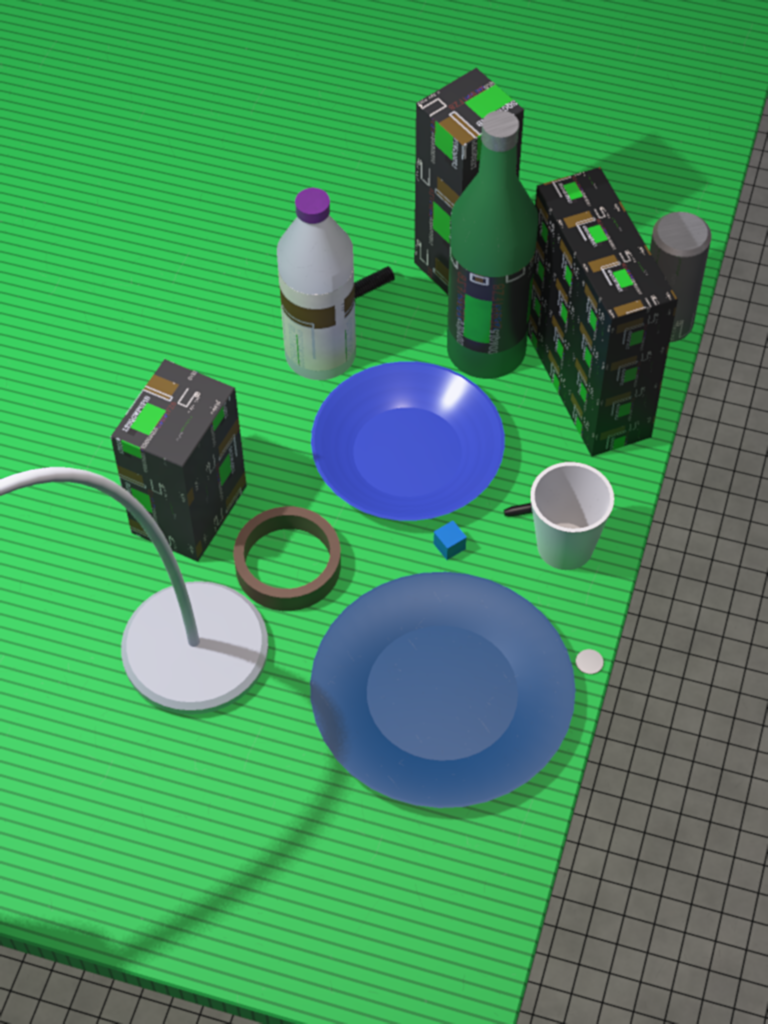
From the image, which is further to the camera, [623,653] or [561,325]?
[623,653]

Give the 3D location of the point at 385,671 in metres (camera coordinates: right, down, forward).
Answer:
(0.001, 0.136, 1.684)

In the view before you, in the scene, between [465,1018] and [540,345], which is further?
[540,345]

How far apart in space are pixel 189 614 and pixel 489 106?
52.2 cm

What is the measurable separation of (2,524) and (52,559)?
61 mm

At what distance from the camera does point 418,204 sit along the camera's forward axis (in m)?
1.852

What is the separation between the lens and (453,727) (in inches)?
65.15

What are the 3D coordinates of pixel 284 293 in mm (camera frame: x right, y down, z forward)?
(-89, -196, 1771)

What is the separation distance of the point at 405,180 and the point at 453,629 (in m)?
0.522

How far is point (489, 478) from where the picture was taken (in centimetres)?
176.6

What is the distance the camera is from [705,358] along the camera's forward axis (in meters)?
2.752

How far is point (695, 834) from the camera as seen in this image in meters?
2.367

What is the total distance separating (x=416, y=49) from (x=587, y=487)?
2.015ft

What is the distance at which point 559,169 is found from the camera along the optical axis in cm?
199.7

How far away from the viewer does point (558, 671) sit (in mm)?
1672

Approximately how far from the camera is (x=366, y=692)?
167.3 cm

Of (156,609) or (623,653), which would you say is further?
(623,653)
